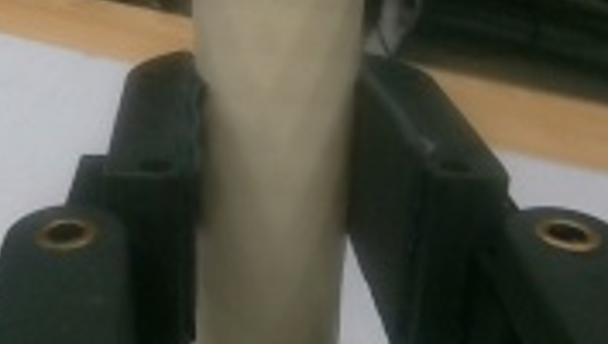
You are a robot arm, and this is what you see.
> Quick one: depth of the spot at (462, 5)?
about 73.5 inches
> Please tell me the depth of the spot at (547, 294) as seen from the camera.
about 2.7 inches
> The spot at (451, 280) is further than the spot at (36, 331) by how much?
about 0.9 inches
